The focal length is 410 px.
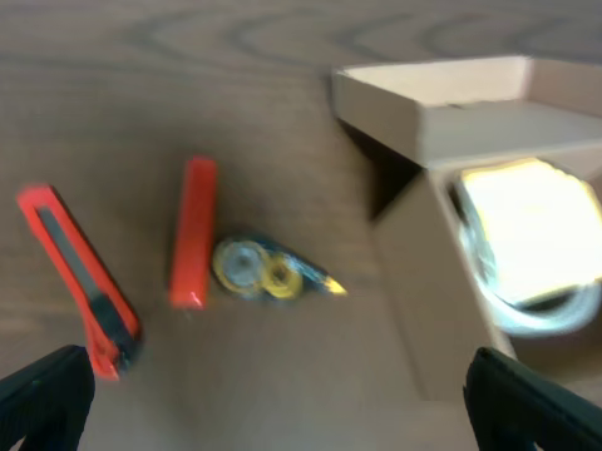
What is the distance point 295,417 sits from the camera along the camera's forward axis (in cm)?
27.0

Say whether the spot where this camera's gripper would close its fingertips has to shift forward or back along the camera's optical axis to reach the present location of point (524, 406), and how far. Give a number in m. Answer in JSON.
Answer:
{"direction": "back", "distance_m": 0.019}

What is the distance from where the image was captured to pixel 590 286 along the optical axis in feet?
0.857

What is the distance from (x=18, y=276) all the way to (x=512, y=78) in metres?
0.450

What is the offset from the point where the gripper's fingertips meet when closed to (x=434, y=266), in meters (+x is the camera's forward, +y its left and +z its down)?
(0.158, -0.087, -0.009)

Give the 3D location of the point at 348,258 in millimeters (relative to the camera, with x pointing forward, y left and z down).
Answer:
(321, -36, 26)

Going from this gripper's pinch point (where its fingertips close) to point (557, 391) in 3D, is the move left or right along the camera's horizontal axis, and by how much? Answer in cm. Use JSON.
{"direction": "right", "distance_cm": 5.2}

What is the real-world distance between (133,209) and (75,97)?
115 mm

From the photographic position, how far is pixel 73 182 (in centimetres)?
29.7

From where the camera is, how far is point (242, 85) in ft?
1.190

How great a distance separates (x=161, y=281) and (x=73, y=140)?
0.136 m

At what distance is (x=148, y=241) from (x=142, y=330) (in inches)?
2.52

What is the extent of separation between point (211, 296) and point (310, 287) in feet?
0.236

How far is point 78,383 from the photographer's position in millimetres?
88

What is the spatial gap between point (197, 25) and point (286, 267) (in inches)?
9.87

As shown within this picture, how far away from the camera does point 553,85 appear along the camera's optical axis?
37.5cm

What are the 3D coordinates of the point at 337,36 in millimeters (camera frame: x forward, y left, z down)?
(409, -36, -189)

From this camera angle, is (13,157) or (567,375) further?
(13,157)

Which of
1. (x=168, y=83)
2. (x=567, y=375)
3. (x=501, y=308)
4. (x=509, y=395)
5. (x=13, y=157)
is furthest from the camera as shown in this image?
(x=168, y=83)

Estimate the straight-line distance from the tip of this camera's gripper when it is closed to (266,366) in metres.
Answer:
0.195

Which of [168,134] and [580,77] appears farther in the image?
[580,77]

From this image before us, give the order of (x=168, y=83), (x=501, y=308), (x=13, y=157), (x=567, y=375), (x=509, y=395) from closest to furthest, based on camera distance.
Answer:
(x=509, y=395)
(x=501, y=308)
(x=567, y=375)
(x=13, y=157)
(x=168, y=83)

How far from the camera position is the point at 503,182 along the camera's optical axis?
261 mm

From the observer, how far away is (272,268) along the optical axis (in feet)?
0.957

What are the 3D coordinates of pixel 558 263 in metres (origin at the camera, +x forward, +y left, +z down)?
(0.245, -0.150, 0.022)

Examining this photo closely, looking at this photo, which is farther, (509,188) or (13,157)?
(13,157)

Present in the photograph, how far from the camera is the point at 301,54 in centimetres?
39.0
